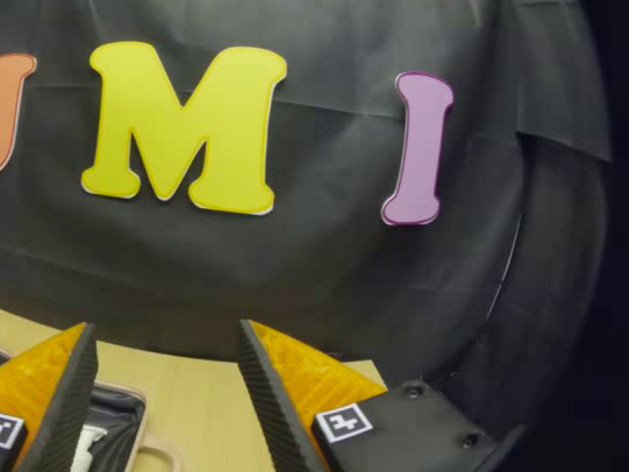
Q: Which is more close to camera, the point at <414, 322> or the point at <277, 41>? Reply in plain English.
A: the point at <277, 41>
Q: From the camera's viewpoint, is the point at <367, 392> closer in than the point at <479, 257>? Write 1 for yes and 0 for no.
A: 1
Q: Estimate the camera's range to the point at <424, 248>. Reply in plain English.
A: Roughly 0.786 m.
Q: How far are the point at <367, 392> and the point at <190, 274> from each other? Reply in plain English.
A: My estimate is 0.638 m.
